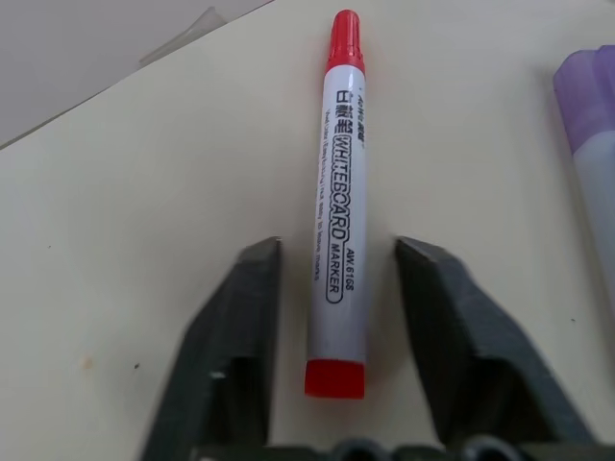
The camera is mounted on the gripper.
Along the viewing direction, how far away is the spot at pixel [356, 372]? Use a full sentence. Looking through the camera, the spot at pixel [356, 372] is about 0.088 m away.
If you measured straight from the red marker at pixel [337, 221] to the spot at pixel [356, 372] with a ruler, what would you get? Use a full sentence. As the crow flies, the red marker at pixel [337, 221] to the spot at pixel [356, 372] is 0.039 m.
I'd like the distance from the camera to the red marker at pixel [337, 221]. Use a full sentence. The distance from the camera to the red marker at pixel [337, 221] is 0.103 m.
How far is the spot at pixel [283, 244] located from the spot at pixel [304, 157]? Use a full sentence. The direct distance between the spot at pixel [283, 244] and the spot at pixel [304, 157] works out to 0.029 m.
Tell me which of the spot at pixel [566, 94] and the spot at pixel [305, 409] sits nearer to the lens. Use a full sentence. The spot at pixel [566, 94] and the spot at pixel [305, 409] differ in depth, and the closer of them is the spot at pixel [305, 409].
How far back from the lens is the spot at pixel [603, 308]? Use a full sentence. The image puts the spot at pixel [603, 308] at a depth of 0.094 m.
